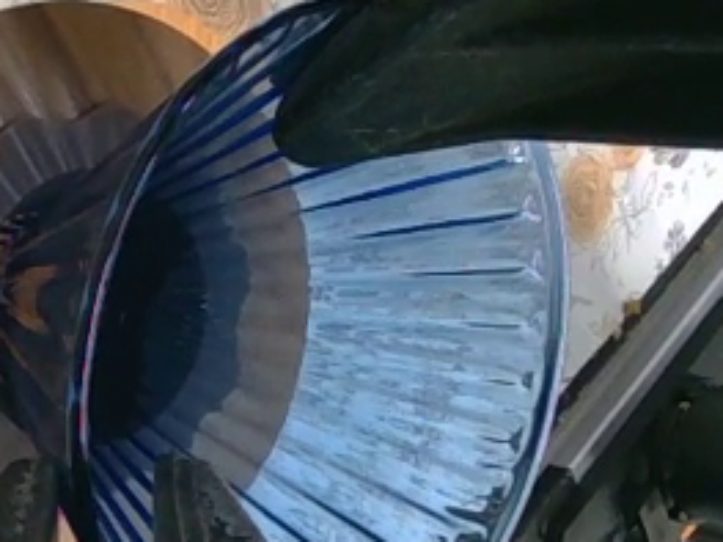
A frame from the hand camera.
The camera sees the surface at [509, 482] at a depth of 19.3 centimeters.
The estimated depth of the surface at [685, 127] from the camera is 15.9 centimeters.
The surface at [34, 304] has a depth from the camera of 16.9 centimeters.
